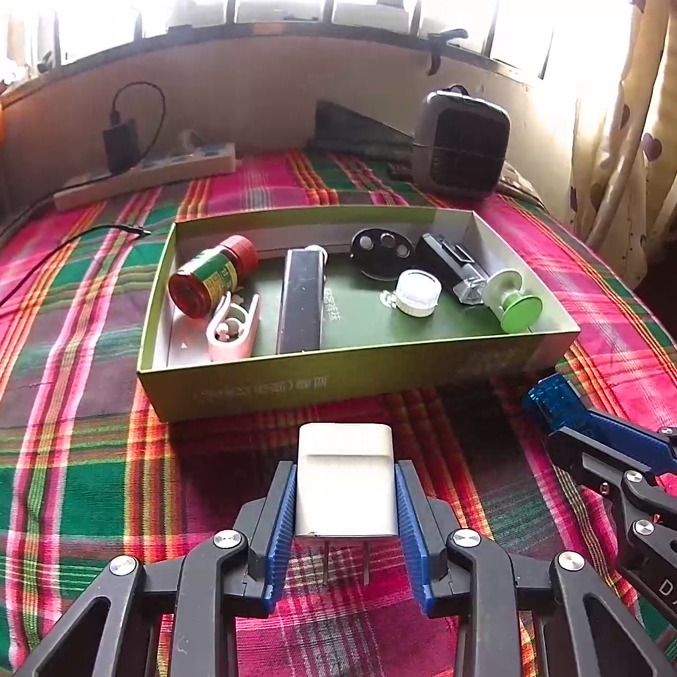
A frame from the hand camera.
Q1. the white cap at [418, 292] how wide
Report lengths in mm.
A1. roughly 27 millimetres

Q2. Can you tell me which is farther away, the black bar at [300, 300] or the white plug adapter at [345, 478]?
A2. Probably the black bar.

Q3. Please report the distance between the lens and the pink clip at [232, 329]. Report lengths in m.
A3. About 0.179 metres.

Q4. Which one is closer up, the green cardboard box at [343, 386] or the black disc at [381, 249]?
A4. The green cardboard box is in front.

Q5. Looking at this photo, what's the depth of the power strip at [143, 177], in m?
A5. Estimated at 0.337 metres.

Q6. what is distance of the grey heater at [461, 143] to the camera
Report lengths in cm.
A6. It's about 32.5 centimetres away.

